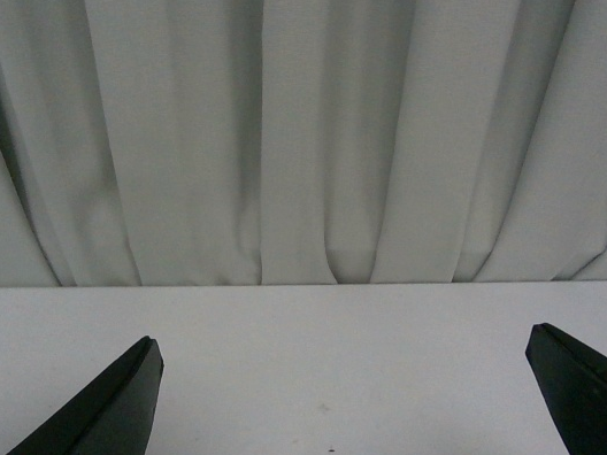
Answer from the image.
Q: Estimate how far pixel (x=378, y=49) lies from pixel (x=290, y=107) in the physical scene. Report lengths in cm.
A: 9.4 cm
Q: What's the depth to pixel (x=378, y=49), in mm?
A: 411 mm
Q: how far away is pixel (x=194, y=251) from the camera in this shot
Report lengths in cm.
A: 51.5 cm
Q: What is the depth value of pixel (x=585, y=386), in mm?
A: 80 mm
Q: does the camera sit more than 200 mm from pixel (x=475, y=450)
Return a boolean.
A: true
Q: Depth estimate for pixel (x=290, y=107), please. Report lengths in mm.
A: 406 mm
